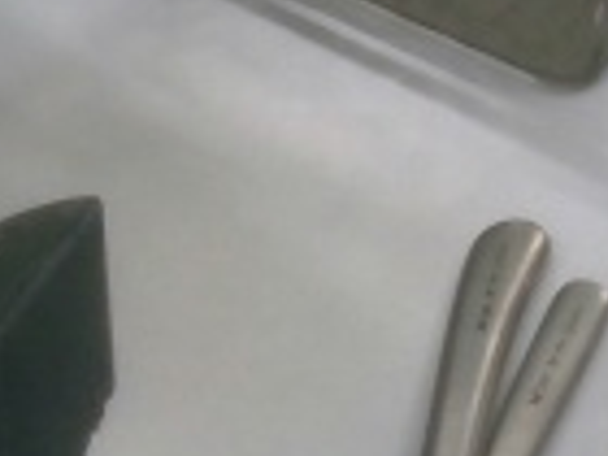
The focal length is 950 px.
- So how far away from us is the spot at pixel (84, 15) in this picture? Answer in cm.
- 33.1 cm
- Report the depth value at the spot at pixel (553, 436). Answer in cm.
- 20.1 cm
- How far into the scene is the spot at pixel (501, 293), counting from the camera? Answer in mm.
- 221 mm
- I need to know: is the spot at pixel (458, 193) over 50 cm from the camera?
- No
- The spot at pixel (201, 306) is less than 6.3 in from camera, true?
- No
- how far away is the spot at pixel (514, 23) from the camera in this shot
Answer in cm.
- 26.7 cm
